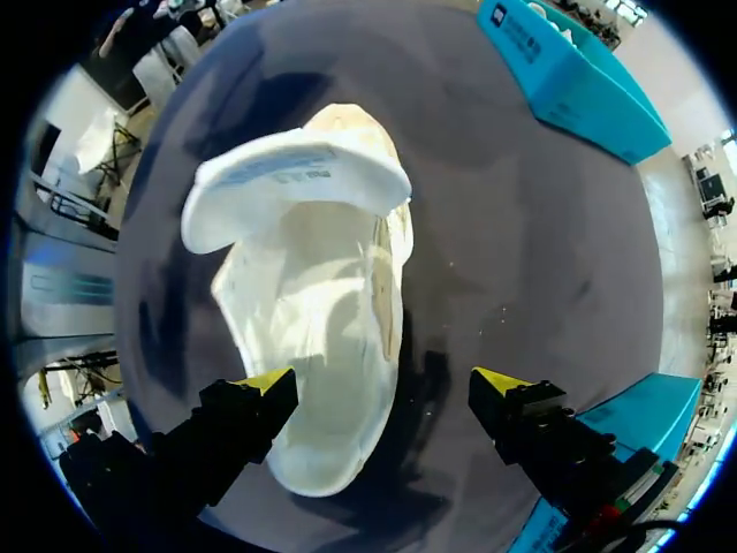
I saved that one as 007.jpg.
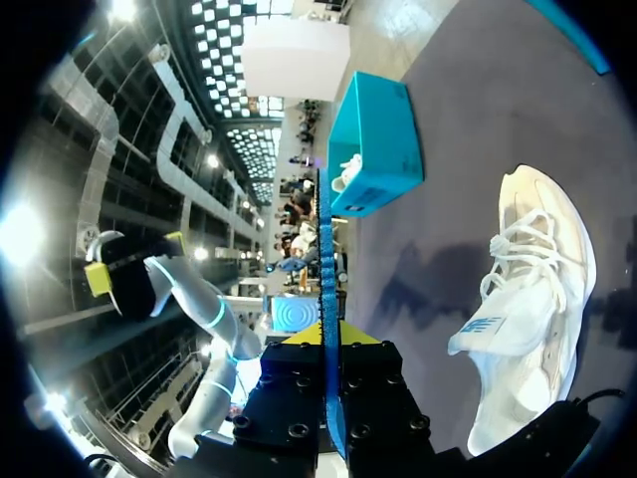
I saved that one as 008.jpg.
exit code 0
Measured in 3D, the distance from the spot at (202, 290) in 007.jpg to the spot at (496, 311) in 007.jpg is 295 mm.
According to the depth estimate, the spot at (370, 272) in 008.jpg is 666 mm from the camera.
